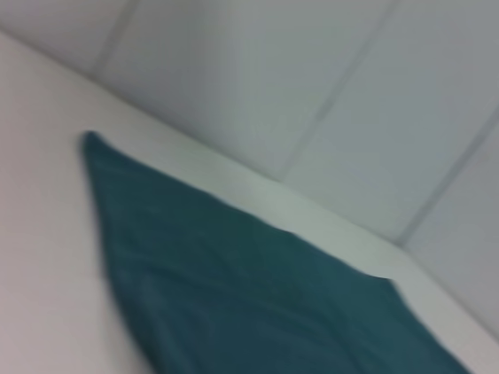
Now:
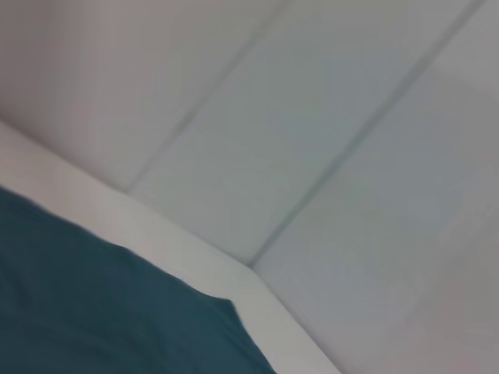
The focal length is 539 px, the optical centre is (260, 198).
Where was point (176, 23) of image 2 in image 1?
[318, 15]
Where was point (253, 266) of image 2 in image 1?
[402, 246]
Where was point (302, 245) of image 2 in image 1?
[453, 221]
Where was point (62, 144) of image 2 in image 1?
[222, 141]
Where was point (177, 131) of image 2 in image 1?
[322, 119]
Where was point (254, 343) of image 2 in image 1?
[420, 319]
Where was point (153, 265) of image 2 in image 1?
[317, 248]
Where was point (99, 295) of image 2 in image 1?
[282, 276]
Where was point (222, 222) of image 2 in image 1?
[369, 203]
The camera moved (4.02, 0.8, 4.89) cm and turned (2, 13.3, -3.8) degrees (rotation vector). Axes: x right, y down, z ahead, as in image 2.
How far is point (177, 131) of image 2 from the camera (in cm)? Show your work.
In image 1: (322, 119)
Lens distortion: small
Corrected for the turn = (322, 119) rotated by (-2, -13.3, 3.8) degrees = (201, 138)
Parallax in x = 201 − 177 = 24 px
Pixels from centre = 201 − 260 = -59 px
Depth = (focal length × move right − pixels from centre × move ahead) / parallax = (539 × 4.02 − (-59) × 4.89) / 24 = (2166.78 − (-288.51)) / 24 = 2455.29 / 24 = 102.3 cm
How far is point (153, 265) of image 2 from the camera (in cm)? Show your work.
In image 1: (317, 248)
Lens distortion: small
Corrected for the turn = (317, 248) rotated by (-2, -13.3, 3.8) degrees = (187, 267)
Parallax in x = 187 − 153 = 34 px
Pixels from centre = 187 − 260 = -73 px
Depth = (focal length × move right − pixels from centre × move ahead) / parallax = (539 × 4.02 − (-73) × 4.89) / 34 = (2166.78 − (-356.97)) / 34 = 2523.75 / 34 = 74.2 cm
